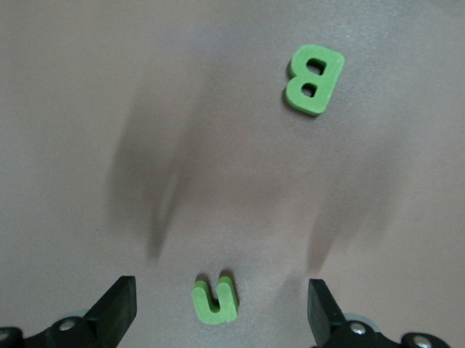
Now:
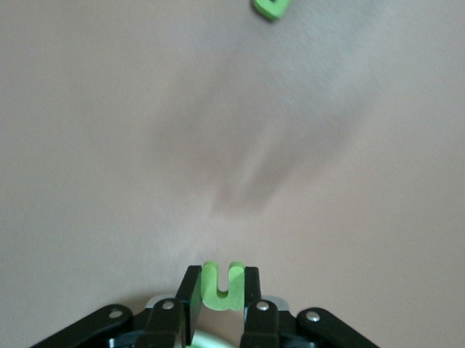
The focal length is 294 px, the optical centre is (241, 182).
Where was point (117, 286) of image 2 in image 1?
out of view
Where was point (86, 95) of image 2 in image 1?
[107, 236]
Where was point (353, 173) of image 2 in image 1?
[450, 279]
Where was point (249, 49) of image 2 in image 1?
[286, 151]
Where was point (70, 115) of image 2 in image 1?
[94, 260]
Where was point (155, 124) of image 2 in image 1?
[188, 257]
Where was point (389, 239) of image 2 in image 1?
out of view
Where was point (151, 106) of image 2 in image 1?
[180, 237]
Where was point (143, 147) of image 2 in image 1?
[178, 284]
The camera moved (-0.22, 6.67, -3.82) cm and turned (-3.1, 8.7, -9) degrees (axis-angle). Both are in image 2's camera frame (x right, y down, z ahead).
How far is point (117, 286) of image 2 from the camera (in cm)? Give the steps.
Same point in image 1: out of view, so can't triangulate
Estimated depth ≈ 22.3 cm
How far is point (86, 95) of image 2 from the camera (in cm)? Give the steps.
Same point in image 1: (107, 236)
Lens distortion: small
With the camera's turn undone = (107, 236) rotated by (3.1, -8.7, 9) degrees = (44, 197)
Shift in y = 197 − 95 = 102 px
Pixels from centre = 197 − 182 = 15 px
Depth = (focal length × move down − pixels from centre × move ahead) ÷ shift = (294 × 6.67 − 15 × (-3.82)) ÷ 102 = (1960.98 − (-57.3)) ÷ 102 = 2018.28 ÷ 102 = 19.8 cm
